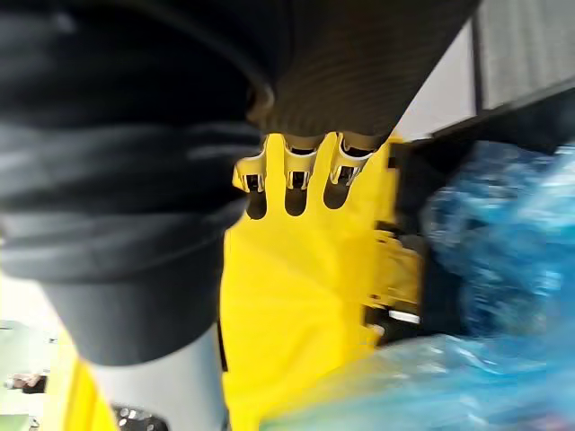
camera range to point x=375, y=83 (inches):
2.8
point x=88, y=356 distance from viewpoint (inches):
2.4
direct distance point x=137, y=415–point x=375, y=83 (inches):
4.1
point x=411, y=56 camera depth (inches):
2.5
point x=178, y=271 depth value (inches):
2.3
